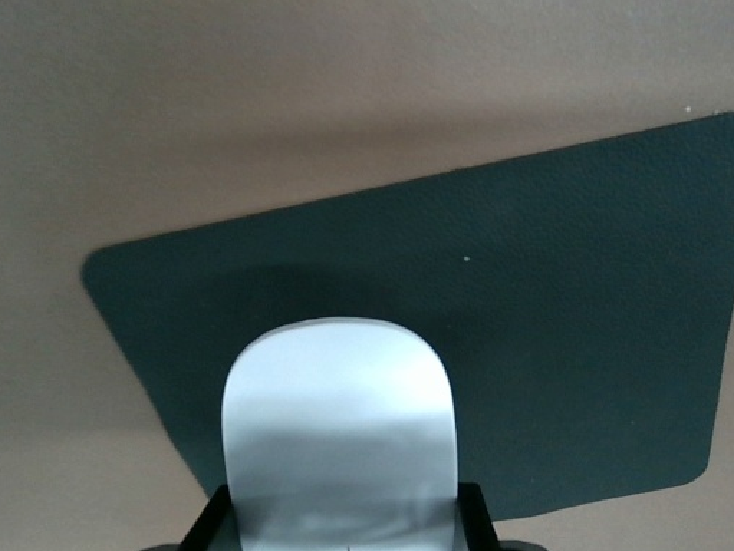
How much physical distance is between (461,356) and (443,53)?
100 millimetres

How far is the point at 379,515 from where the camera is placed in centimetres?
15.1

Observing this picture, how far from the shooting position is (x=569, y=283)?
0.183 m

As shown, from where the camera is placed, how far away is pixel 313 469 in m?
0.145

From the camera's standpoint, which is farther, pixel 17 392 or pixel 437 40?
pixel 17 392

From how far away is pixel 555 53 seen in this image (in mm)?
150

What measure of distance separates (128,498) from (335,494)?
12.0 cm

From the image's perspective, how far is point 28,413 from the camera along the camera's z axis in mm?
201

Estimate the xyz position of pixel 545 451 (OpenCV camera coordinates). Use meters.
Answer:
(0.072, 0.072, 0.221)

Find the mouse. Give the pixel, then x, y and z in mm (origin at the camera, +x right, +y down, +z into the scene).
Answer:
[341,472], at (-7, 53, 146)

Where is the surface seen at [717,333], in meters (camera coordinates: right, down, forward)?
(0.127, 0.021, 0.196)

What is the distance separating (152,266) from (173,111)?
4.9 cm

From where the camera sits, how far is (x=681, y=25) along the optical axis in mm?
148

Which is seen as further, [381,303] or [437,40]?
[381,303]

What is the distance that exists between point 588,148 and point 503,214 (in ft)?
0.101

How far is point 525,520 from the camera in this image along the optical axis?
0.242 metres

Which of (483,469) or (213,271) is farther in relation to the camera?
(483,469)

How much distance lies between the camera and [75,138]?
0.513 feet
